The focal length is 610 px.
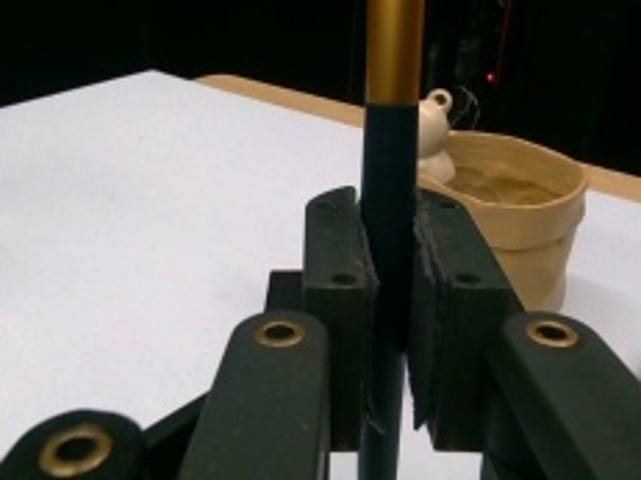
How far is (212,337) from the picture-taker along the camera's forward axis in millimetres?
275

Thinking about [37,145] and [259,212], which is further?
[37,145]

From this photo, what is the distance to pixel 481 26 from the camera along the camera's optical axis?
1.97 metres

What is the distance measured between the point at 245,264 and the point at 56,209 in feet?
0.46

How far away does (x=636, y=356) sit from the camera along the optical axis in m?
0.26

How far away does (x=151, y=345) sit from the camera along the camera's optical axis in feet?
0.89

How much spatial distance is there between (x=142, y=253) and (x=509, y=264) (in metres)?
0.20

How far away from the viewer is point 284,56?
1.60 meters

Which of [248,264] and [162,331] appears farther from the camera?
[248,264]

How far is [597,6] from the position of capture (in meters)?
1.53

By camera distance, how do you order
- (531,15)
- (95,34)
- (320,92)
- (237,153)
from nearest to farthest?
(237,153) → (95,34) → (320,92) → (531,15)

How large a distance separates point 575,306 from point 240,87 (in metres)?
0.49

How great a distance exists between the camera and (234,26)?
62.18 inches

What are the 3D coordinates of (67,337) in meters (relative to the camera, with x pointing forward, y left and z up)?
(0.275, 0.114, -0.044)

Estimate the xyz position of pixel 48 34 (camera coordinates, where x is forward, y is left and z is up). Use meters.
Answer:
(1.231, 0.562, 0.425)

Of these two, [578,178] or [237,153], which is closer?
[578,178]

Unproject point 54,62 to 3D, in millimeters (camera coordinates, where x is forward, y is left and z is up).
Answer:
(1262, 563, 376)

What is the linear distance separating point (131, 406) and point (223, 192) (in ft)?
0.63

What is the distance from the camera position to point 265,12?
154.0 cm

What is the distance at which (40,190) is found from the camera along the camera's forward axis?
0.40 meters

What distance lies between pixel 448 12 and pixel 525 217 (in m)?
1.74

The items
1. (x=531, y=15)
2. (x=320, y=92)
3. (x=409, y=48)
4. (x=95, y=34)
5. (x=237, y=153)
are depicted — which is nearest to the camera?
(x=409, y=48)

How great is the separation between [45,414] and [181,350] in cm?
5.8
